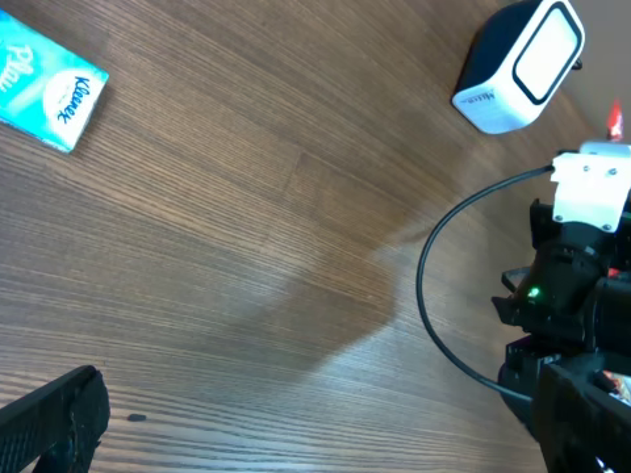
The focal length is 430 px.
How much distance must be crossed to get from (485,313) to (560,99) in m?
0.323

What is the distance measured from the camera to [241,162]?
336 millimetres

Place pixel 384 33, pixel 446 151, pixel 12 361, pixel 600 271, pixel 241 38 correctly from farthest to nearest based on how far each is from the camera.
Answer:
pixel 446 151 → pixel 384 33 → pixel 600 271 → pixel 241 38 → pixel 12 361

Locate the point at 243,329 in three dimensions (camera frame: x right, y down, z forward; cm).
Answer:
(-5.9, 7.7, 35.4)

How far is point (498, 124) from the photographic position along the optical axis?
0.472 metres

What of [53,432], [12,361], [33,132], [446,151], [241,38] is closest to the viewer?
[53,432]

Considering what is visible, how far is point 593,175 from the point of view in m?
0.353

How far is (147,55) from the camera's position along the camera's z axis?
288 mm

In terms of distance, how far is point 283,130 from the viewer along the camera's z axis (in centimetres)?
35.3

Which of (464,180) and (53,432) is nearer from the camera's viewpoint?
(53,432)

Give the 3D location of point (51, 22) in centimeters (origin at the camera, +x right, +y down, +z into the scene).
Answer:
(-15.8, -12.8, 25.6)

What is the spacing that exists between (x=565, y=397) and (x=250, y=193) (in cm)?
28.8

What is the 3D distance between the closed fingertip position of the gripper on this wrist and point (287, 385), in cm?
30.9

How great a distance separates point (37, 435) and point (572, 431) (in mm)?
97

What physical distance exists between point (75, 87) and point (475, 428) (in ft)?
1.950

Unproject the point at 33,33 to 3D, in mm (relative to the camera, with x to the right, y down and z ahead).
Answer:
(-152, -110, 230)

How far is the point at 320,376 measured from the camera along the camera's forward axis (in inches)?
16.00

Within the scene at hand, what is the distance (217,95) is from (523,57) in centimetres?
30.3

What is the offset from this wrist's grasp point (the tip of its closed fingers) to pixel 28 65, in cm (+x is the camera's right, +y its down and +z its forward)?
(-15.6, -12.7, 13.5)

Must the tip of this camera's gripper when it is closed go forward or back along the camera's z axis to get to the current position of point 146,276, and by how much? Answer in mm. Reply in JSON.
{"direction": "forward", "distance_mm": 210}

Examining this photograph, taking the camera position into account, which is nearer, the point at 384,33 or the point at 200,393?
the point at 200,393

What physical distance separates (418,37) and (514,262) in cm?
32.7

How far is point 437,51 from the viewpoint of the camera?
0.444 metres

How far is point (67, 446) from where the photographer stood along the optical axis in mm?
83

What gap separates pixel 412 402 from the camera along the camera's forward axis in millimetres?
489

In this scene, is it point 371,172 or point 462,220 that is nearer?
point 371,172

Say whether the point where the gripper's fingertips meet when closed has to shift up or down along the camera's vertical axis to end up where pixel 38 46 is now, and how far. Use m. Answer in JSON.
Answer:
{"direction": "up", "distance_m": 0.138}
